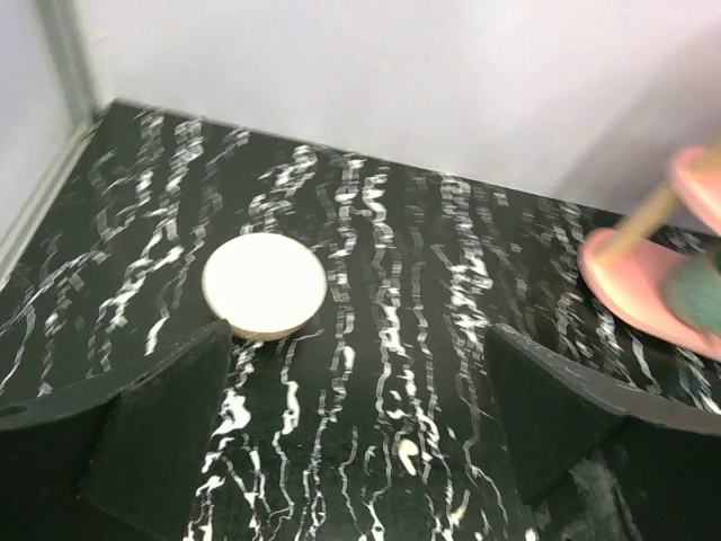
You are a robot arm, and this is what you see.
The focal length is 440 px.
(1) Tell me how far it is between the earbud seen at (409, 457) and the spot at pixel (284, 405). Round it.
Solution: Close to 13 centimeters.
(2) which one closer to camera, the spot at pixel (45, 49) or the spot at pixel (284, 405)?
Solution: Looks like the spot at pixel (284, 405).
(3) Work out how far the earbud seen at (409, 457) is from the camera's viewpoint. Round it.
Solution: Somewhere near 43 centimeters.
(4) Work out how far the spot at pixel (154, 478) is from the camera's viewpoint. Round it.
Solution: Estimated at 10 centimeters.
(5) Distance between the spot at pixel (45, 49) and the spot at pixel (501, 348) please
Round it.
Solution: Around 61 centimeters.
